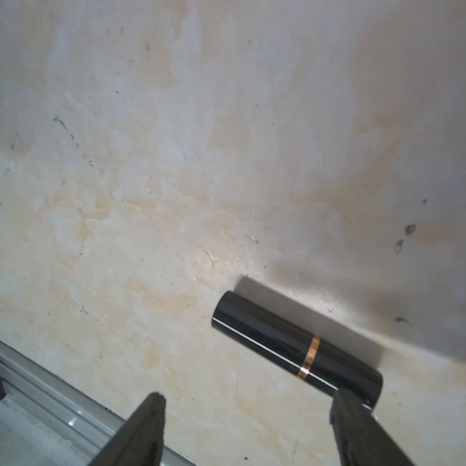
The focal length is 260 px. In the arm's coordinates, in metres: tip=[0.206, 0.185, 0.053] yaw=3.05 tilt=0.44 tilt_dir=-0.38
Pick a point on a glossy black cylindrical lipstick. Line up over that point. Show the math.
Glossy black cylindrical lipstick: at (298, 349)
Spot straight below the gripper: (275, 347)
Gap right in the picture: about 0.010 m
Gap up in the picture: about 0.000 m
Picture right, in the arm's axes = (cos(yaw), sin(yaw)) = (cos(3.05), sin(3.05)) = (-0.996, 0.091)
Picture up, in the arm's axes = (-sin(yaw), cos(yaw)) = (-0.091, -0.996)
Move = gap right * picture right + gap up * picture up = 0.010 * (-0.996, 0.091) + 0.000 * (-0.091, -0.996) = (-0.010, 0.001) m
Goal = tip + move = (0.206, 0.185) + (-0.010, 0.001) = (0.196, 0.186) m
Length of the move = sqrt((-0.010)^2 + 0.001^2) = 0.010 m
Lined up before the move (within 0.02 m)? 0.010 < 0.02, so yes
